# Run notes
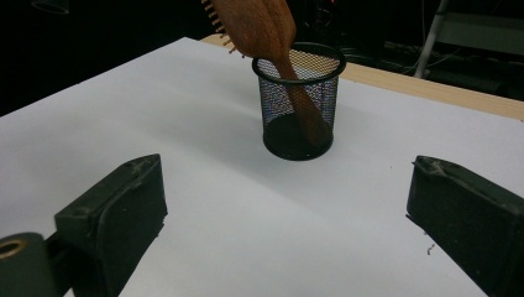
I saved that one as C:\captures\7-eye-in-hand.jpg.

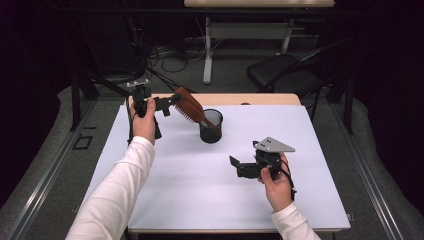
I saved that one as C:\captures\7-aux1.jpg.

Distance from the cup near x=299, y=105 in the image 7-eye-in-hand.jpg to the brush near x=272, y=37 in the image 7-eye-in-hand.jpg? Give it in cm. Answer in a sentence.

The distance is about 7.0 centimetres.

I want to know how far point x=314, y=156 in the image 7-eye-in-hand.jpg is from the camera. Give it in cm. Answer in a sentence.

Its depth is about 29.4 centimetres.

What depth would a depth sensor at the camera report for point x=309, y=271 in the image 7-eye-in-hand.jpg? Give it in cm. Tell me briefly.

Maybe 20.6 centimetres.

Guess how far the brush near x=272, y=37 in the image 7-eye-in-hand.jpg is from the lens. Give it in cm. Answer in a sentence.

I'd estimate 25.4 centimetres.

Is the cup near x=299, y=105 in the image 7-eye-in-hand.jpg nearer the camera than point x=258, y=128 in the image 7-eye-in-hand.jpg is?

yes

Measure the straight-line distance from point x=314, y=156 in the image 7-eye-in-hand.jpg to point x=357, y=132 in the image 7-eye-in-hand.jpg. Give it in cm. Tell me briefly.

About 7.1 centimetres, straight-line.

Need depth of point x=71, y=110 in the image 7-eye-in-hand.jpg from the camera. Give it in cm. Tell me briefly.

40.3 centimetres from the camera.

